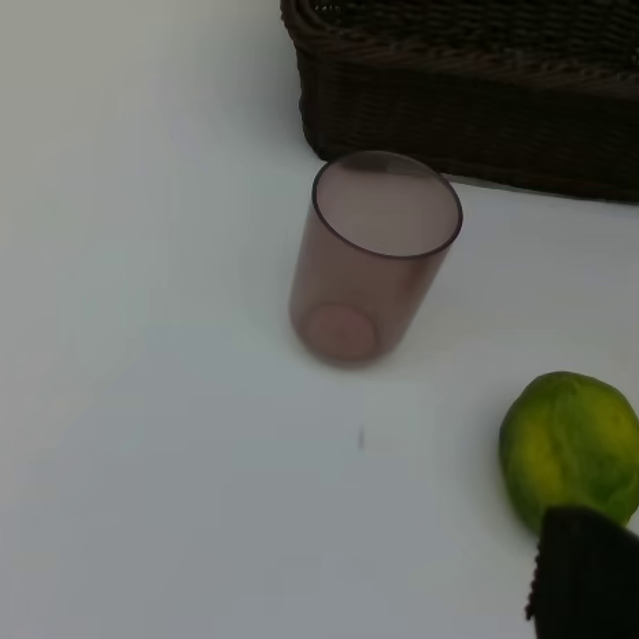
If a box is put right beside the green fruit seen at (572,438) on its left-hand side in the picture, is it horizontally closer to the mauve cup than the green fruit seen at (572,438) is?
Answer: Yes.
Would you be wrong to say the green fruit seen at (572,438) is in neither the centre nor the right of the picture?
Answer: Yes.
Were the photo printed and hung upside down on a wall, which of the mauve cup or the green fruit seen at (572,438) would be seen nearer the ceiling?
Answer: The green fruit.
